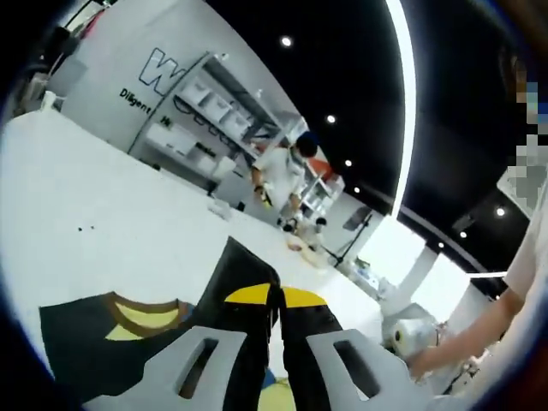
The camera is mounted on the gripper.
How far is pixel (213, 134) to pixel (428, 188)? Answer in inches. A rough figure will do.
175 inches
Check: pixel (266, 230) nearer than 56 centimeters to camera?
No
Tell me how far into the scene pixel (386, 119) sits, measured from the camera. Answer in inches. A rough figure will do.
96 inches
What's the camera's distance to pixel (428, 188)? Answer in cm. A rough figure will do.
303 centimeters
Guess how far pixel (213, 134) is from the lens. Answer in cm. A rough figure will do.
245 centimeters
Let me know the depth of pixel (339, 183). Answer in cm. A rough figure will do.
498 centimeters
